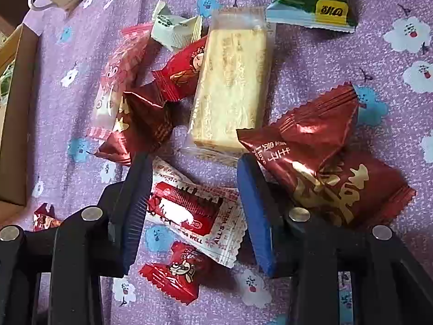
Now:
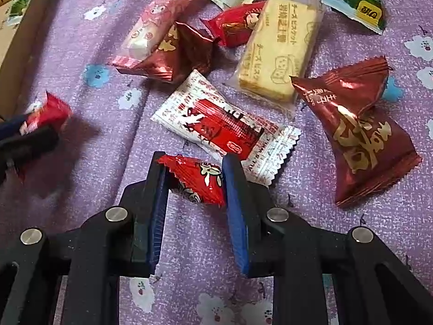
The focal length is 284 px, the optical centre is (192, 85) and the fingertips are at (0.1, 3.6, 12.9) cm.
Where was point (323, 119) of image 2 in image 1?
[279, 179]
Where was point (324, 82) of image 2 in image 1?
[279, 130]
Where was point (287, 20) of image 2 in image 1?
[232, 56]
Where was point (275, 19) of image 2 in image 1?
[219, 59]
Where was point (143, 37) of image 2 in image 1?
[105, 105]
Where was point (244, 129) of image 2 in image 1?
[200, 203]
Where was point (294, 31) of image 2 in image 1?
[242, 69]
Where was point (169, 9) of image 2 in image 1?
[122, 69]
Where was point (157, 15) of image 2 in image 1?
[113, 79]
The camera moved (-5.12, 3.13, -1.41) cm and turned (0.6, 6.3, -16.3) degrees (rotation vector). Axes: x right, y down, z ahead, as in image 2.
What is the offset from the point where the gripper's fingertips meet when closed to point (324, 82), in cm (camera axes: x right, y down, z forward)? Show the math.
Same point in image 1: (279, 130)
Lens distortion: too large to triangulate
Depth ≈ 12.3 cm
Right of the camera ≈ 6.2 cm
Down from the camera ≈ -0.2 cm
Offset = (right, down, depth) − fingertips = (6.2, -0.2, 12.3) − (0.1, 3.6, 12.9) = (6.1, -3.8, -0.6) cm
Would the fingertips close on that exact spot? no
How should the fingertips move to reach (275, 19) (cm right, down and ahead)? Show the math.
Same point in image 1: (219, 59)
Lens distortion: small
With the camera's turn undone = (219, 59) rotated by (-0.6, -6.3, 16.3) degrees = (194, 66)
Disparity in x = 194 − 275 = -81 px
Pixels from centre = 194 − 192 = 2 px
Depth = (focal length × move right − pixels from centre × move ahead) / disparity = (284 × (-5.12) − 2 × (-1.41)) / (-81) = (-1454.08 − (-2.82)) / (-81) = -1451.26 / (-81) = 17.9 cm
Right of the camera ≈ 5.5 cm
Down from the camera ≈ -4.4 cm
Offset = (right, down, depth) − fingertips = (5.5, -4.4, 17.9) − (0.1, 3.6, 12.9) = (5.4, -8.0, 5.0) cm
Would the fingertips close on that exact spot? no
